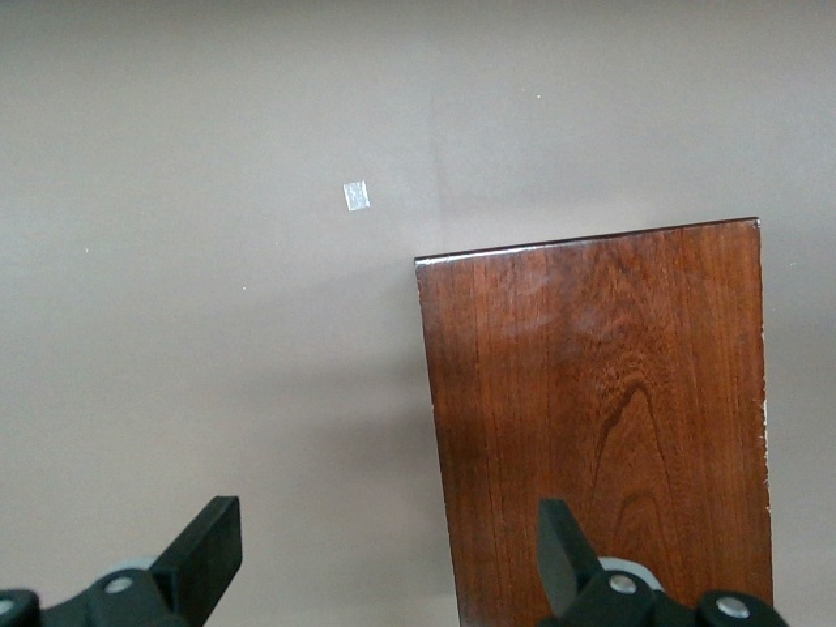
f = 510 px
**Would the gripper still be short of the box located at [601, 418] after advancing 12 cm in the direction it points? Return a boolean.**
True

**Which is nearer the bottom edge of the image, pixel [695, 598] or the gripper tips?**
Pixel [695, 598].

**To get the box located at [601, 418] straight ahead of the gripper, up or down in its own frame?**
Down.

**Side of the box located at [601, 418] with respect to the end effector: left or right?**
Right.

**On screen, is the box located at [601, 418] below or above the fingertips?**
Above.

